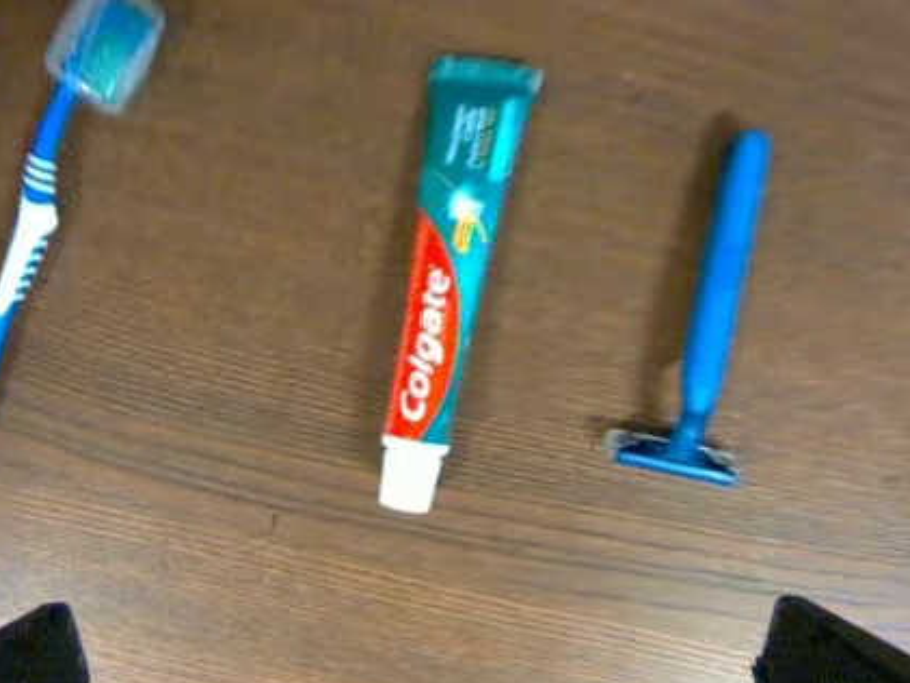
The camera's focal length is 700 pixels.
The razor @ (703,303) lands on which side, right or left, if the image is flipped side-to-side? -> left
If the toothpaste @ (439,303) were nudged slightly leftward in the image, would it get farther sideways from the razor @ (703,303)? -> yes
If the arm adds an item to the left end of the row formed by the toothbrush @ (9,303) and the toothpaste @ (439,303), which one does it go next to, the toothpaste @ (439,303) or the toothbrush @ (9,303)? -> the toothbrush
In the camera view, is neither 'the gripper is right of the toothbrush @ (9,303)' nor 'the toothbrush @ (9,303) is left of the gripper' false? -> yes
